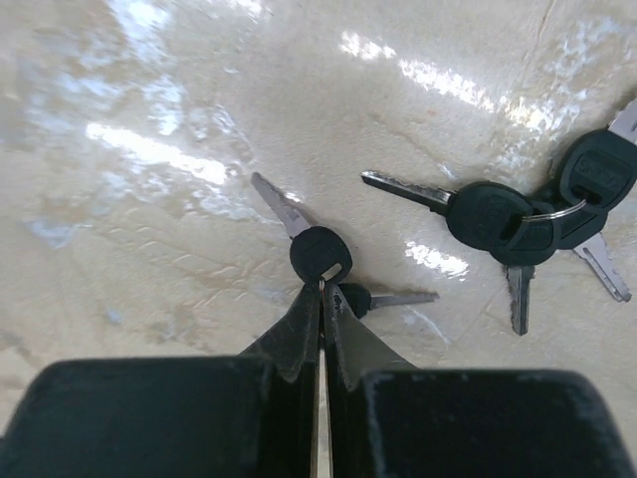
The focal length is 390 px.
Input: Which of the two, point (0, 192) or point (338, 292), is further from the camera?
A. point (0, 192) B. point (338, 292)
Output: A
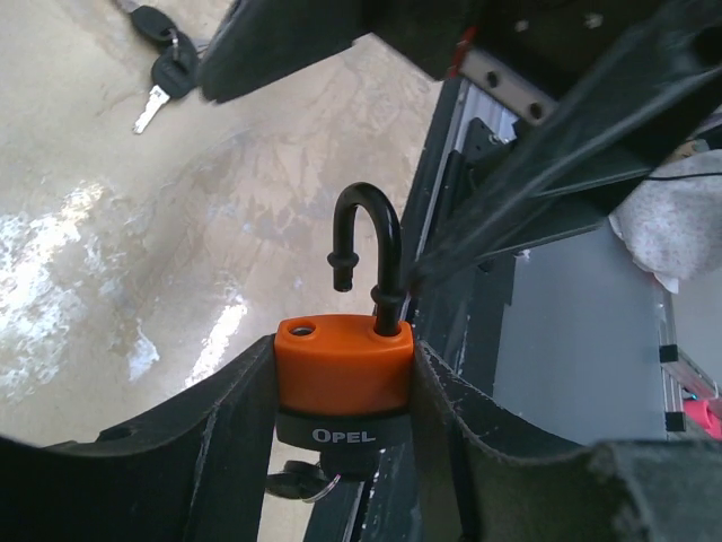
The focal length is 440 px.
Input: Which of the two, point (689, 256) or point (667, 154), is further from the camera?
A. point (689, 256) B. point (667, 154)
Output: A
